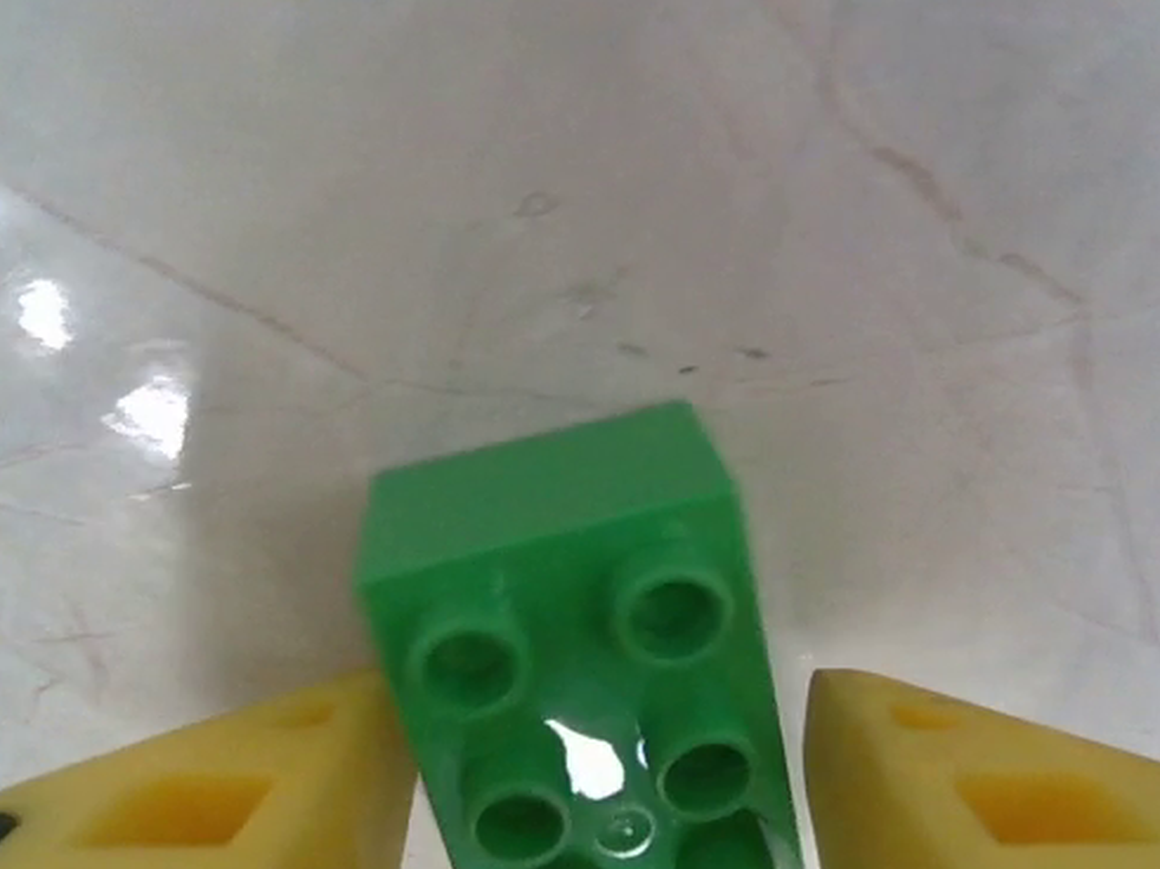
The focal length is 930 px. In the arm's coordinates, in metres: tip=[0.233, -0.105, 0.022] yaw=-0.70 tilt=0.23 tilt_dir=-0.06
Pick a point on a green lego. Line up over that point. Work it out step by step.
Green lego: at (556, 579)
Spot straight below the gripper: (610, 719)
Gap right in the picture ≈ -0.006 m
Gap up in the picture ≈ 0.023 m
Picture right, in the arm's axes = (cos(yaw), sin(yaw)) = (cos(-0.70), sin(-0.70)) = (0.765, -0.644)
Picture up, in the arm's axes = (-sin(yaw), cos(yaw)) = (0.644, 0.765)
Move = gap right × picture right + gap up × picture up = -0.006 × (0.765, -0.644) + 0.023 × (0.644, 0.765) = (0.010, 0.021) m
Target = tip + move = (0.233, -0.105) + (0.010, 0.021) = (0.243, -0.084) m
Distance to move = √(0.010² + 0.021²) = 0.023 m
Lined up already (within 0.02 m)? 0.023 ≥ 0.02, so no
